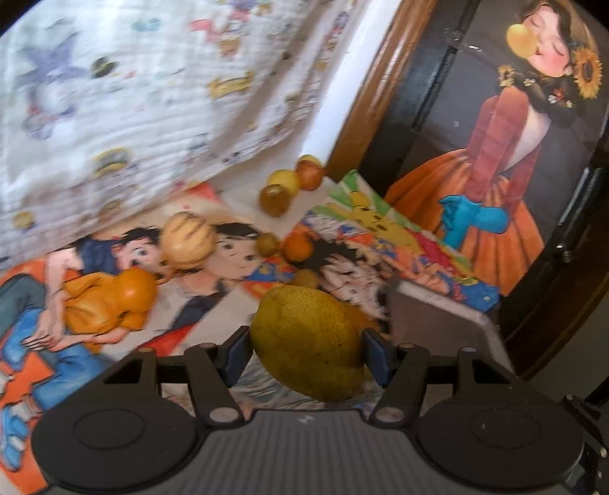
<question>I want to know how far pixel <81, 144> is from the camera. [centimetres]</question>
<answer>Looks like 12.6 cm.</answer>
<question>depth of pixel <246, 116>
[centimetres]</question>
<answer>The camera is 31.7 cm from pixel <246, 116>.</answer>
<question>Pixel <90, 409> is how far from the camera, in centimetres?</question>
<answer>It's 4.8 cm away.</answer>
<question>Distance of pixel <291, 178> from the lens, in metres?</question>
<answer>0.440 m.</answer>
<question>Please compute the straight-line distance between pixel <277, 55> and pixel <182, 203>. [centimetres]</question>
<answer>I'd say 20.9 cm.</answer>
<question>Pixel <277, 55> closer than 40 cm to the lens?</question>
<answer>Yes.</answer>
